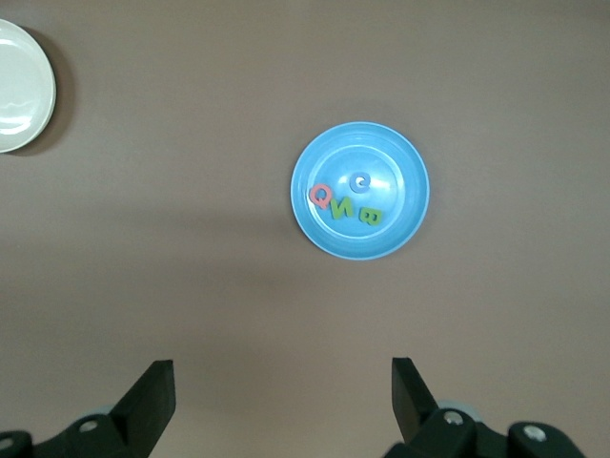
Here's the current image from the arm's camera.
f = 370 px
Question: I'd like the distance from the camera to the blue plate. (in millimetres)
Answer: 543 millimeters

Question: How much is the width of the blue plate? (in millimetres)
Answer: 197 millimeters

